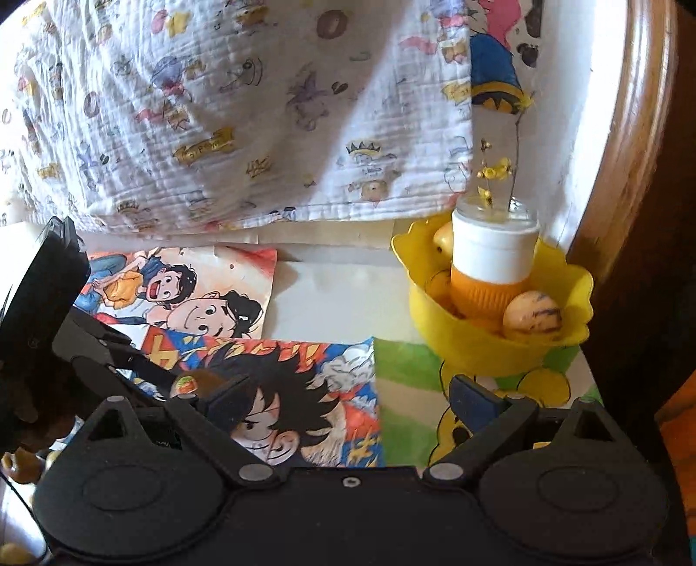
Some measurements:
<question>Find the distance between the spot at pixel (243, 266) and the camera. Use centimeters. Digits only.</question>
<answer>42.2</answer>
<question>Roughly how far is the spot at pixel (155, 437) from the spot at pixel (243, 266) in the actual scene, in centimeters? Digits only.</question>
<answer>37.1</answer>
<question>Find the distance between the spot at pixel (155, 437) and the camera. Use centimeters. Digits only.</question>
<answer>7.2</answer>
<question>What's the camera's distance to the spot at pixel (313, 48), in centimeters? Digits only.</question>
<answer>25.7</answer>
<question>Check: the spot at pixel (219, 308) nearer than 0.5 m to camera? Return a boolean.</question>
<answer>True</answer>
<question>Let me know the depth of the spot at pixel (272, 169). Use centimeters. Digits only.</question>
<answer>34.9</answer>
